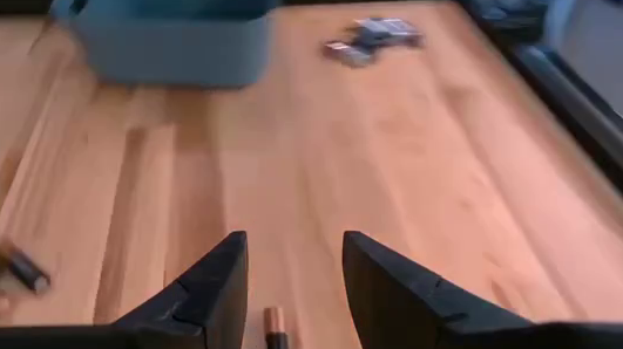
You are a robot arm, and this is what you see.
Query: Taking x to grow rightward, would the offset dx = x_object - x_centre for the dark battery seen at (11, 258) be negative or positive?
Result: Negative.
Query: Which way, left or right, would I slide the gripper in a photo edit to move it away from the dark battery seen at (11, 258)?
Result: Right.
